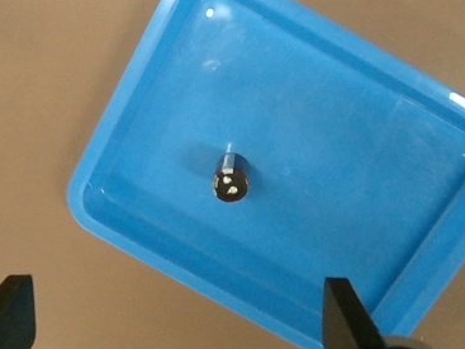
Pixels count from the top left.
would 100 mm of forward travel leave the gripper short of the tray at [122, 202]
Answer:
Yes
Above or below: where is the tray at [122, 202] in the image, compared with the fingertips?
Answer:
Above
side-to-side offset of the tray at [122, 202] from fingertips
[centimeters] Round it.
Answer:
Left by 7 cm
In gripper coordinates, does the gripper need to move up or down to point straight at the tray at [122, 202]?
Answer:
Down
